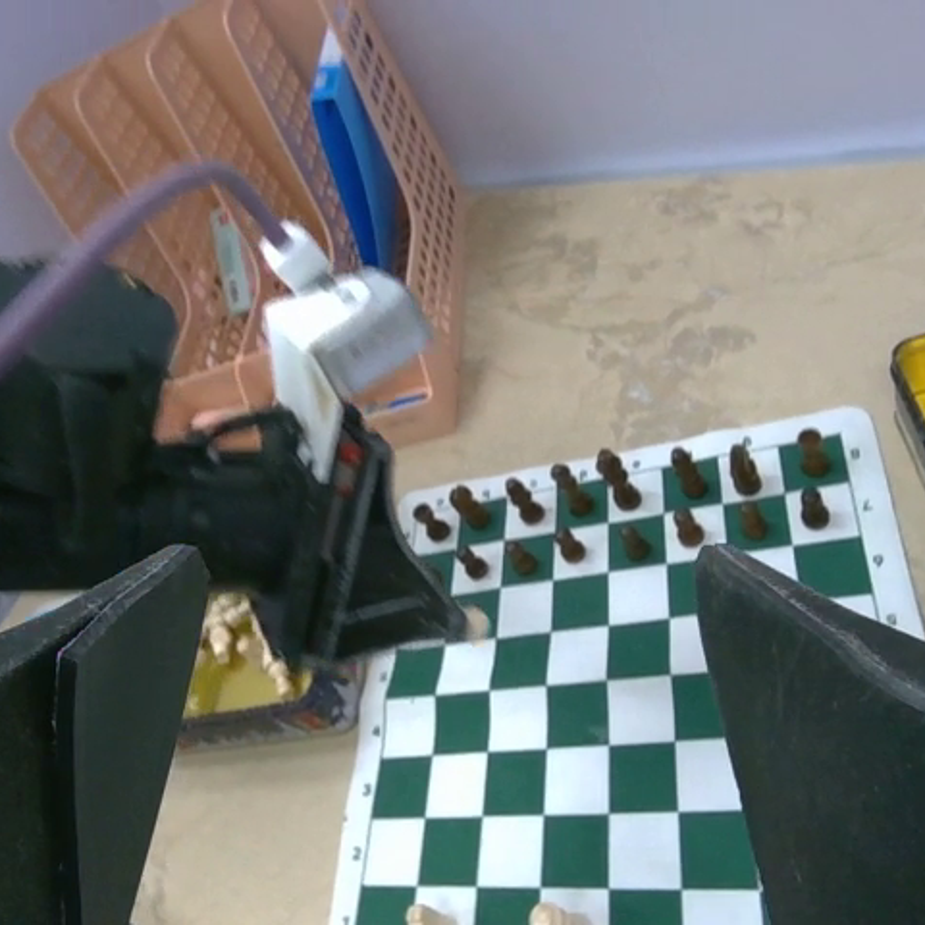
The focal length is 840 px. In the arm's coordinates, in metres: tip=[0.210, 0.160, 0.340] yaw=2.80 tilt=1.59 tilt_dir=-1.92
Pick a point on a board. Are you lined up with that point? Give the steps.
Board: at (540, 779)
Going straight down, the gripper lands: below the image
Gap right in the image ≈ -0.109 m
Gap up in the image ≈ 0.085 m
Image right, in the arm's axes = (cos(yaw), sin(yaw)) = (cos(2.80), sin(2.80)) = (-0.942, 0.335)
Image up, in the arm's axes = (-sin(yaw), cos(yaw)) = (-0.335, -0.942)
Move = gap right × image right + gap up × image up = -0.109 × (-0.942, 0.335) + 0.085 × (-0.335, -0.942) = (0.074, -0.117) m
Target = tip + move = (0.210, 0.160) + (0.074, -0.117) = (0.284, 0.043) m
Distance to move = √(0.074² + (-0.117)²) = 0.138 m
Lined up (within 0.02 m)? 0.138 ≥ 0.02, so no
